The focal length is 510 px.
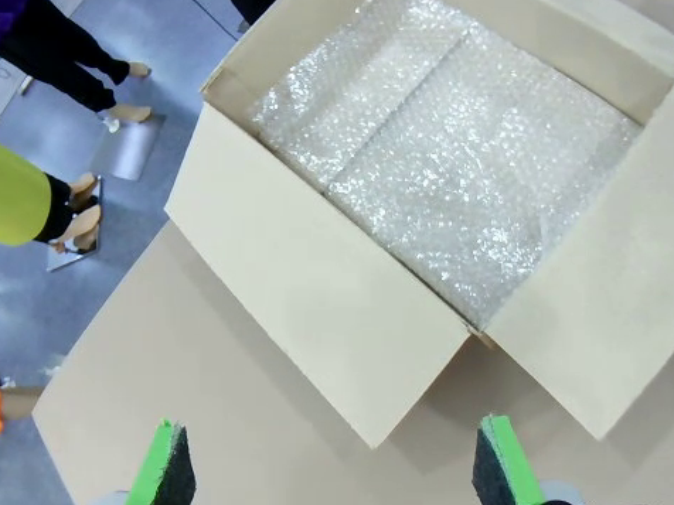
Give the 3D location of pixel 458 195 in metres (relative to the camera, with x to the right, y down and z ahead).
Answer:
(0.109, -0.052, 0.453)

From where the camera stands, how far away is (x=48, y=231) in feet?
5.95

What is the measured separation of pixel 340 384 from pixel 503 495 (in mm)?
297

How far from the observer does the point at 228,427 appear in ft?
1.62

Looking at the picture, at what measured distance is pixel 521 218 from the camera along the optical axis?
0.42m

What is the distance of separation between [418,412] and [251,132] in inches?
13.44

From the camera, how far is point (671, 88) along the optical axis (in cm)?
30.4

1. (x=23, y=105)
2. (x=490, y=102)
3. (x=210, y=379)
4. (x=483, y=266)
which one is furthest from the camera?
(x=23, y=105)

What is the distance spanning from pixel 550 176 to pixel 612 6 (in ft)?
0.62

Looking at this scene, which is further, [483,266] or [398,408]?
[483,266]

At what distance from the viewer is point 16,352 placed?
6.548 ft

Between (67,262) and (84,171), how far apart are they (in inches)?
17.47

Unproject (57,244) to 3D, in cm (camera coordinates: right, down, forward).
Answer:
(-118.4, -5.3, 195.9)

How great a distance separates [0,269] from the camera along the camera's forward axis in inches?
88.01

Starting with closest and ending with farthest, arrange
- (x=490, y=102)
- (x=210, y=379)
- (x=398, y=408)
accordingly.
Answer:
(x=398, y=408) → (x=490, y=102) → (x=210, y=379)

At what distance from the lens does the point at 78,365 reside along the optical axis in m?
0.60

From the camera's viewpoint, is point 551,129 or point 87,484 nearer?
point 551,129

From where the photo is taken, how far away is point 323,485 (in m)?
0.44

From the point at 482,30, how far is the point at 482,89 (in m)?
0.07

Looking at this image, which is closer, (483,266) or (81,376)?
(483,266)

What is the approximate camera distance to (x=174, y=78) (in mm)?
2069

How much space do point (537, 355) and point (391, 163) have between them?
0.24 meters

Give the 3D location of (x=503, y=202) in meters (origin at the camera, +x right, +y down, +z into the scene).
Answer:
(0.146, -0.045, 0.435)
